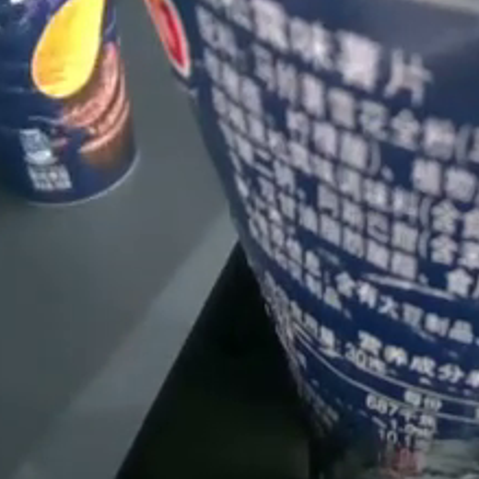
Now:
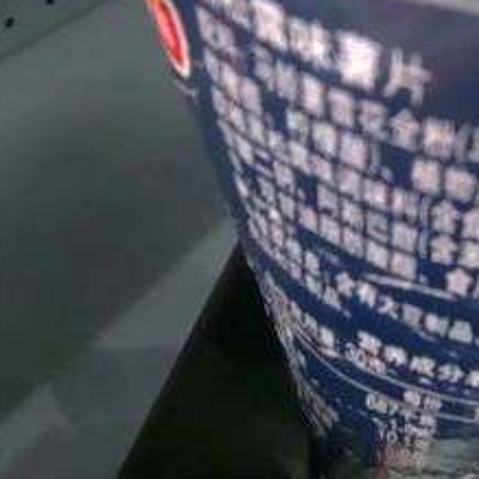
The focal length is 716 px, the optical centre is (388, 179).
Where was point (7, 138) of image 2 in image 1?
out of view
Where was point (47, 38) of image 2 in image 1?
out of view
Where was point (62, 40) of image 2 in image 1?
out of view
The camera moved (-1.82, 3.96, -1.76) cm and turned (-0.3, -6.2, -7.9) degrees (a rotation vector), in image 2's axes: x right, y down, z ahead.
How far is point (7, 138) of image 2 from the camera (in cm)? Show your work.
In image 1: out of view, so can't triangulate
Depth by eye ≈ 31.8 cm
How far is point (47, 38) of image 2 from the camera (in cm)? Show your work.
In image 1: out of view, so can't triangulate
Depth by eye ≈ 38.0 cm
